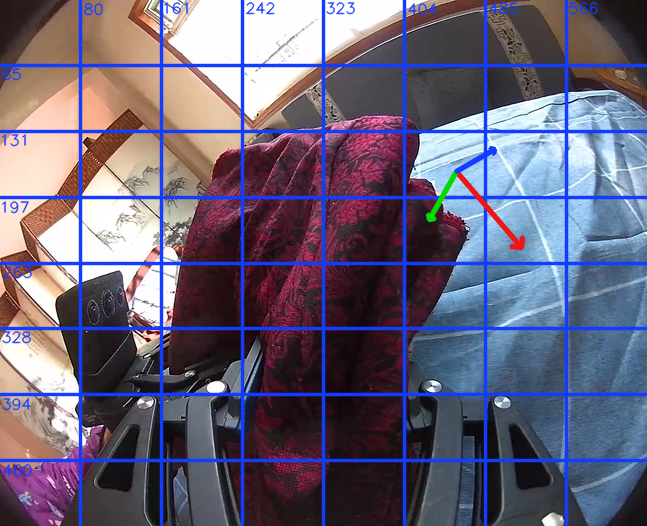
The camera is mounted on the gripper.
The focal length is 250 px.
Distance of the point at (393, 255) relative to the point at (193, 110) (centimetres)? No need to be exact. 220 cm
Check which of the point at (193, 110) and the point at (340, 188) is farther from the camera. the point at (193, 110)
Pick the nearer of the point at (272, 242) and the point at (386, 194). the point at (386, 194)
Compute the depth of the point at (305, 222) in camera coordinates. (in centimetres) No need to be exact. 11 cm
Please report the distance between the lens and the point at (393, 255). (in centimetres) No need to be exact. 9 cm
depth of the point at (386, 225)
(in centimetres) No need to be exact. 9 cm
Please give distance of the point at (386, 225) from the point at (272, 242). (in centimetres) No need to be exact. 5 cm
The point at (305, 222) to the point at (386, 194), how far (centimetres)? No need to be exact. 4 cm
